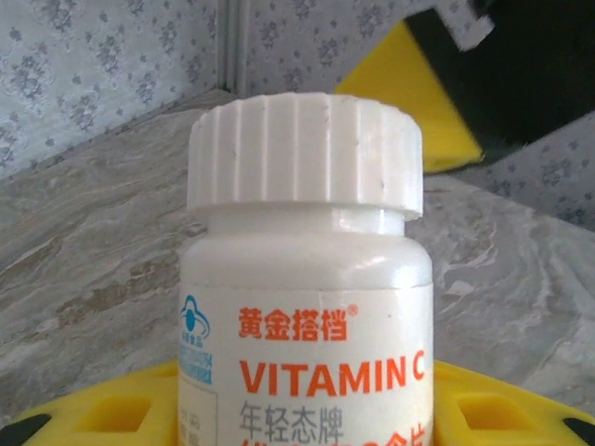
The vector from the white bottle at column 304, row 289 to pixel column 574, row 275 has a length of 21 inches.
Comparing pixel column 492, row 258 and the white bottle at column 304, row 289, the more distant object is pixel column 492, row 258.
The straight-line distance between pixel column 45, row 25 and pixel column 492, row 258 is 23 inches.
